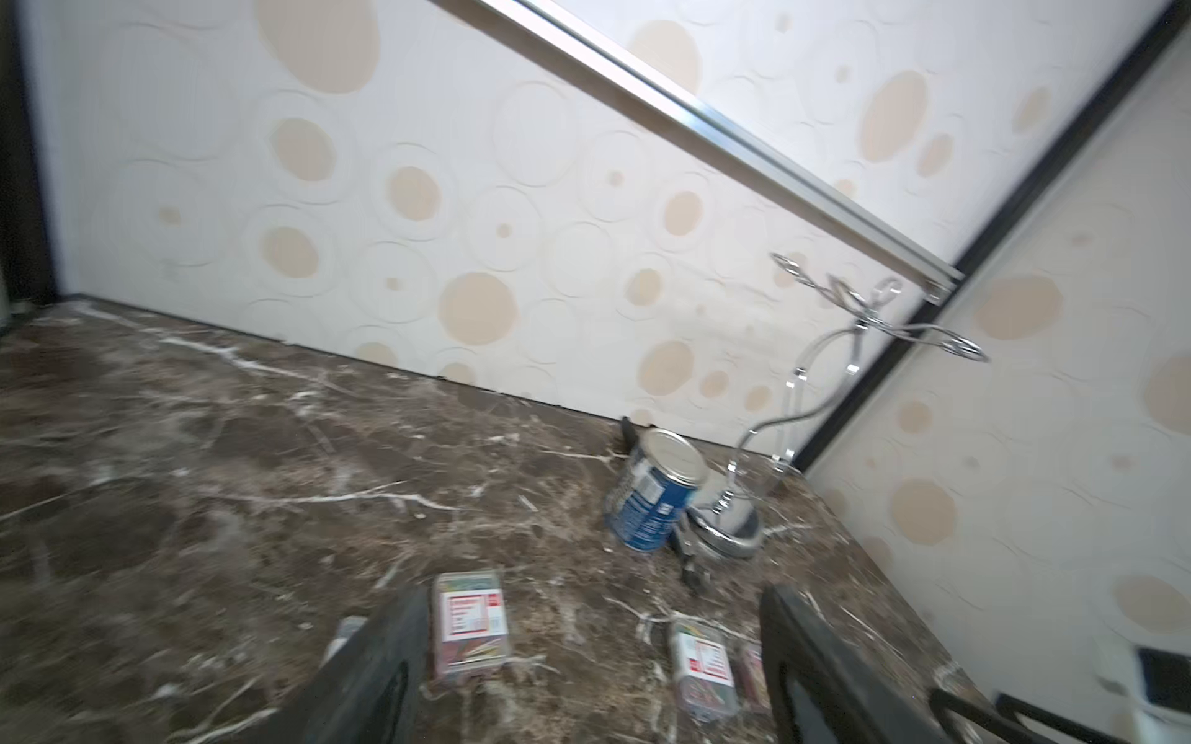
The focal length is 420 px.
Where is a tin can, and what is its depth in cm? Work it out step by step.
Position in the image: (664, 476)
Endpoints: (621, 539), (684, 439)
Apparent size = sqrt((684 - 621)**2 + (539 - 439)**2) = 118 px
Real size ~ 13.0 cm
Distance from the camera = focal length * real size / apparent size = 420 * 13.0 / 118 = 46.3 cm
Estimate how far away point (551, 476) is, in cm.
51.8
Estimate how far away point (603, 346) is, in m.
0.681
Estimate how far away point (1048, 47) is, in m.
0.577
